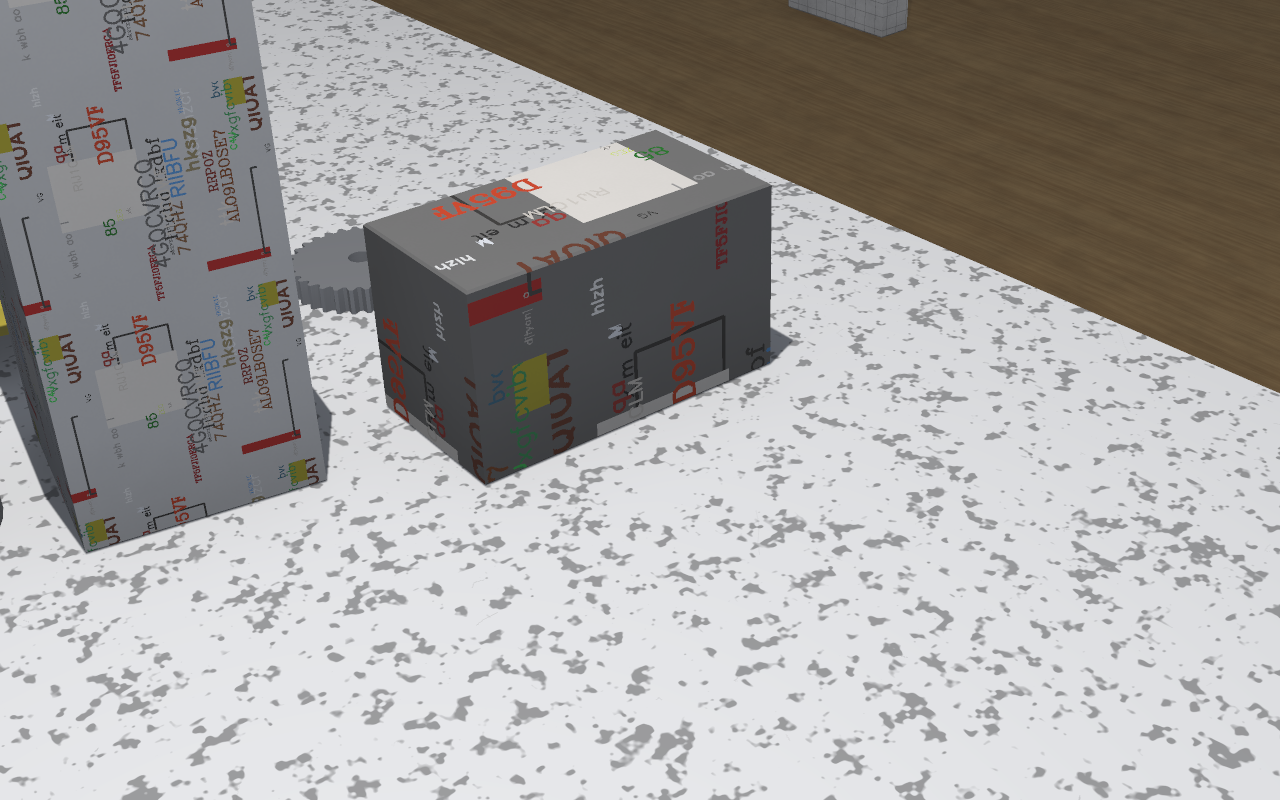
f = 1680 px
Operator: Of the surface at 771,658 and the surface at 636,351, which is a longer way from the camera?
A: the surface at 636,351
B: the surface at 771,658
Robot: A
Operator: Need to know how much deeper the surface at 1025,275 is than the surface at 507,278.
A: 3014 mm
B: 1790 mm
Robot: B
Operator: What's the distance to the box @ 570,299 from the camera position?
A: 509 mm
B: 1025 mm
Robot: A
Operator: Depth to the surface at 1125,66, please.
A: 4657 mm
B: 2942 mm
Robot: B
